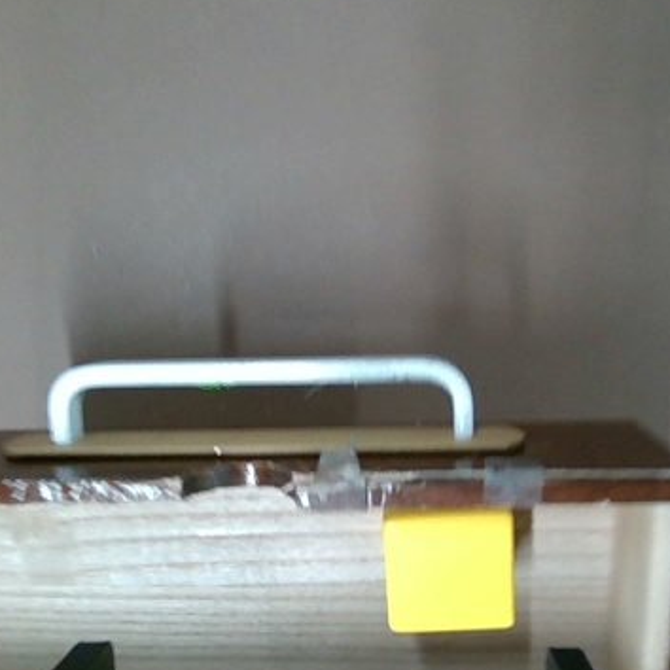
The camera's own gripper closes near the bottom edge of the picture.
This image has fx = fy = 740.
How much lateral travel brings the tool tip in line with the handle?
11 mm right
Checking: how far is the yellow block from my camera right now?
284 mm
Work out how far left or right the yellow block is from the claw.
37 mm right
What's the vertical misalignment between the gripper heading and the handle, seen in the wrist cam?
57 mm up
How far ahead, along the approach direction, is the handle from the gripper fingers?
123 mm
